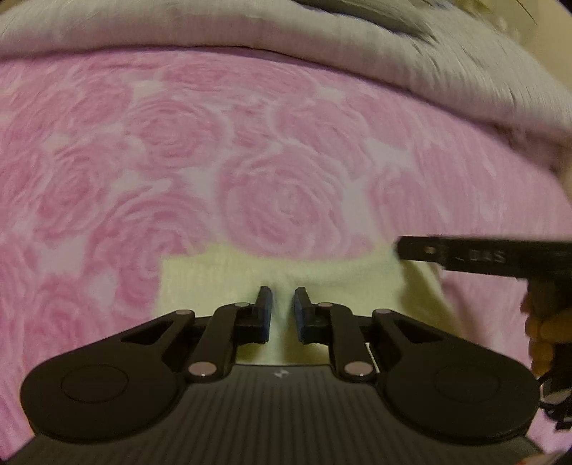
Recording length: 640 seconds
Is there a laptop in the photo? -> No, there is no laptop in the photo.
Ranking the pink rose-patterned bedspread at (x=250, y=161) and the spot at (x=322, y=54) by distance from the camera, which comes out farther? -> the spot at (x=322, y=54)
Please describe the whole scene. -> A pale yellow piece of fabric lies on a pink bedspread with a rose pattern, with a puffy white edge along the top. A black gripper reaches in from the bottom, and another black tool comes in from the right.
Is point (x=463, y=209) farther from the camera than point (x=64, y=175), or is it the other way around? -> point (x=463, y=209)
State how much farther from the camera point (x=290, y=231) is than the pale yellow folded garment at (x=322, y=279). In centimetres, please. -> 3.1 centimeters
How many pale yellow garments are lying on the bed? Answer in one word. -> One
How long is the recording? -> The recording is 640 seconds long.
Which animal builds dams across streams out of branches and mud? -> The beaver builds dams across streams out of branches and mud.
